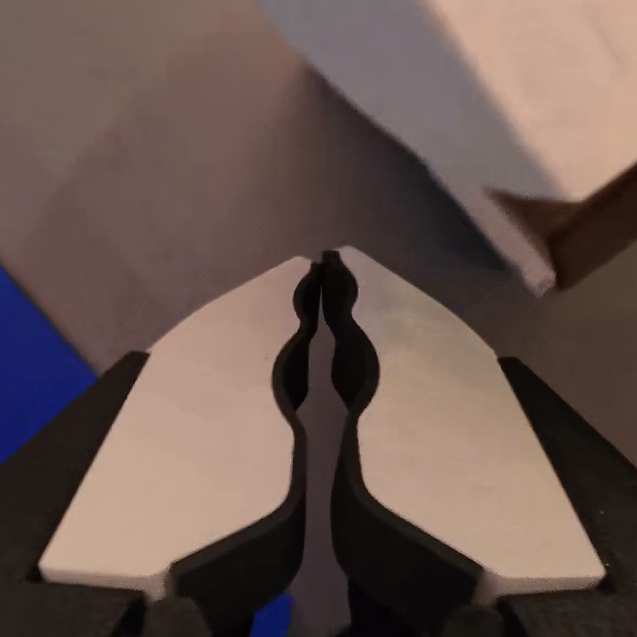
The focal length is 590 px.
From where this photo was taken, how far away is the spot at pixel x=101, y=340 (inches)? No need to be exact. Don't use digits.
Nine inches.
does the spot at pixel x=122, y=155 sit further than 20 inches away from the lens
No.
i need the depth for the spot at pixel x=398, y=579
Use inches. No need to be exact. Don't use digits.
Three inches.
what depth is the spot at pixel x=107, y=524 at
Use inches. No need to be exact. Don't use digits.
Three inches.
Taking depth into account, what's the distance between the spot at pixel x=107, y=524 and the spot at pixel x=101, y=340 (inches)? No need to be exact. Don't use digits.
Six inches.
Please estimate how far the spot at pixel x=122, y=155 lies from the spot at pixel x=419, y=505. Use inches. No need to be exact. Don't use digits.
Seven inches.
